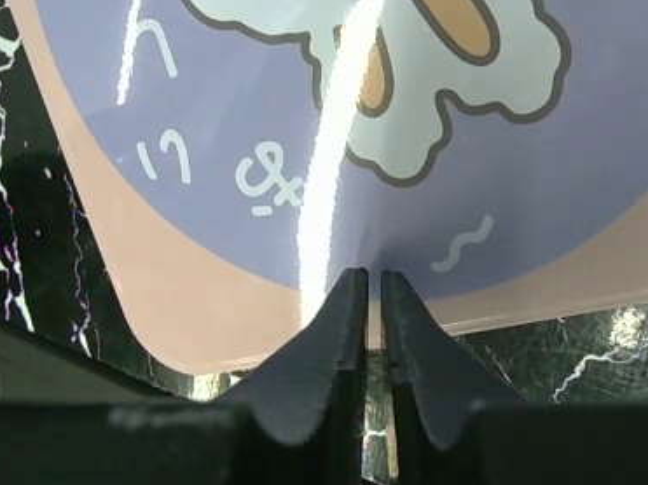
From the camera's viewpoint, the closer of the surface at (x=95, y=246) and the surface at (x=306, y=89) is the surface at (x=306, y=89).
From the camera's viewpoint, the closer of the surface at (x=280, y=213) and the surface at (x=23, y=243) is the surface at (x=280, y=213).
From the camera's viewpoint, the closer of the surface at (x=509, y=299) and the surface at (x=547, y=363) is the surface at (x=509, y=299).
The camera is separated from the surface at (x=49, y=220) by 29.7 centimetres.
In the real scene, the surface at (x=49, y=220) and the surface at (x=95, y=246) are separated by 2.5 centimetres, point to point.
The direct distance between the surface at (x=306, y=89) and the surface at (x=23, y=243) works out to 20.8 centimetres.
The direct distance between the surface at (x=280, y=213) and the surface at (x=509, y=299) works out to 5.6 centimetres.
